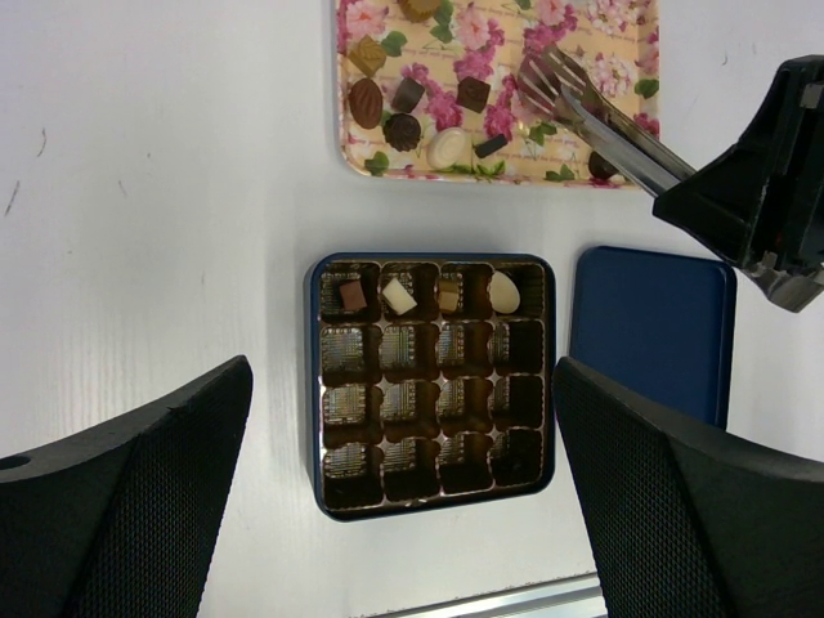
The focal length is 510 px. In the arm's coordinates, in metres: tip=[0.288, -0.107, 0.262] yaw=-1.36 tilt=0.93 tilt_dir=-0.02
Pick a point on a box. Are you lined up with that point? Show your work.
Box: at (431, 375)
Spot straight below the gripper: (318, 344)
Gap right in the picture ≈ 0.090 m
Gap up in the picture ≈ -0.025 m
Picture right, in the arm's axes = (cos(yaw), sin(yaw)) = (cos(-1.36), sin(-1.36)) = (0.209, -0.978)
Picture up, in the arm's axes = (-sin(yaw), cos(yaw)) = (0.978, 0.209)
Move = gap right · picture right + gap up · picture up = 0.090 · (0.209, -0.978) + (-0.025) · (0.978, 0.209) = (-0.006, -0.093) m
Goal = tip + move = (0.288, -0.107) + (-0.006, -0.093) = (0.282, -0.200) m
Distance to move = √((-0.006)² + (-0.093)²) = 0.093 m
Lined up (within 0.02 m)? 0.093 ≥ 0.02, so no
